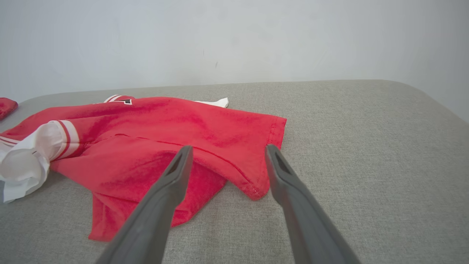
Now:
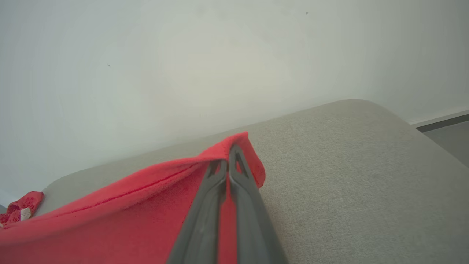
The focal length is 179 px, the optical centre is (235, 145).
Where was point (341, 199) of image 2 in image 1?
[398, 164]
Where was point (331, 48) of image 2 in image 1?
[387, 20]
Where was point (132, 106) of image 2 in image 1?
[145, 33]
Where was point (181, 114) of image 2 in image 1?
[198, 57]
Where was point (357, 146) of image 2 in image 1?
[411, 117]
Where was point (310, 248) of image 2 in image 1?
[359, 209]
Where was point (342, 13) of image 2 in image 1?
out of view
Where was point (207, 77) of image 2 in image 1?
[240, 17]
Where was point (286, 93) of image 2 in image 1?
[322, 61]
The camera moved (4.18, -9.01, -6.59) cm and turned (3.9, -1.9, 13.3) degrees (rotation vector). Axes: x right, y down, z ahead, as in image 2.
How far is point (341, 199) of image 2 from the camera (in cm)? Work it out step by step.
Match in image 1: (398, 164)
Lens distortion: too large to triangulate
Depth ≈ 26.3 cm
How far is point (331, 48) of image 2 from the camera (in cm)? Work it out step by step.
Match in image 1: (387, 20)
Lens distortion: too large to triangulate
Depth ≈ 51.4 cm
